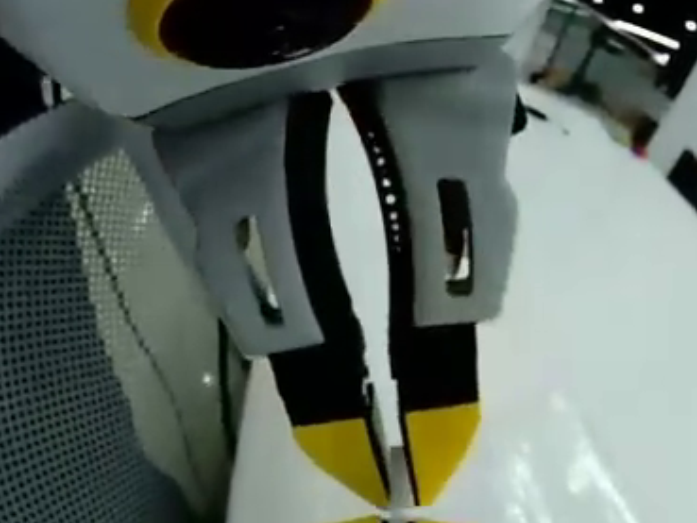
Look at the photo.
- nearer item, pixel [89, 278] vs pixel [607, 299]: pixel [89, 278]
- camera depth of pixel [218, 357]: 23.7 cm
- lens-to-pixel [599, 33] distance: 382.0 cm
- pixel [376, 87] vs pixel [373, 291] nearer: pixel [376, 87]
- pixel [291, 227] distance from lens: 9.4 cm
